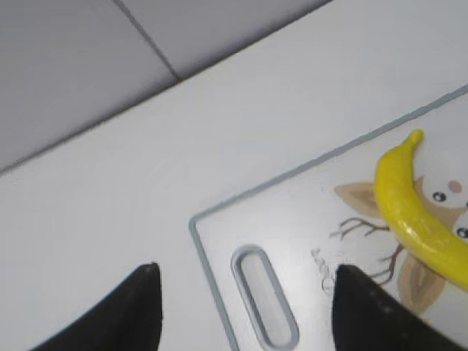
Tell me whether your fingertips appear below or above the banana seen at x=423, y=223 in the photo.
below
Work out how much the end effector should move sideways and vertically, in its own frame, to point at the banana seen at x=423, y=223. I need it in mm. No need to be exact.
154 right, 80 down
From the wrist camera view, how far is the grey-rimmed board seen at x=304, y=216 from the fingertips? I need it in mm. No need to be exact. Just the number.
299
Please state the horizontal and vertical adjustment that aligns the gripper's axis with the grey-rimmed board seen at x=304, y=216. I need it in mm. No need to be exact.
62 right, 101 down
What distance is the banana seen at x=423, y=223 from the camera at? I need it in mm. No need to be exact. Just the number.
351
